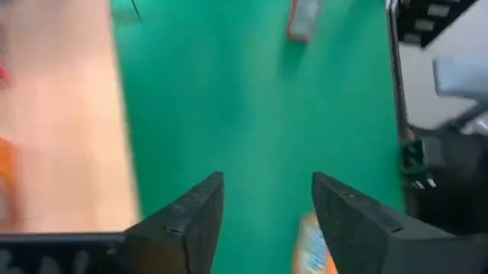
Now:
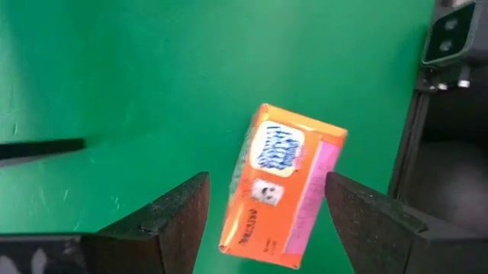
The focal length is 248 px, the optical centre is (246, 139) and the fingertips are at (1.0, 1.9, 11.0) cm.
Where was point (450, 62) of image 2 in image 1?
[419, 170]
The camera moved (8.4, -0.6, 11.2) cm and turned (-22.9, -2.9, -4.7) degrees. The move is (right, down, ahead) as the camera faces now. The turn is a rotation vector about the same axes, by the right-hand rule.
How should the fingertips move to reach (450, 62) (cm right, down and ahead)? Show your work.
Match in image 1: (419, 170)
Lens distortion: small, but the parallax is too slight for a reliable depth
Estimated depth ≈ 19.3 cm
Right of the camera ≈ 16.1 cm
Down from the camera ≈ -6.1 cm
From the fingertips = (right, down, depth) - fingertips = (16.1, -6.1, 19.3) - (1.0, 1.9, 11.0) = (15.1, -8.0, 8.3) cm
Between the fingers? no
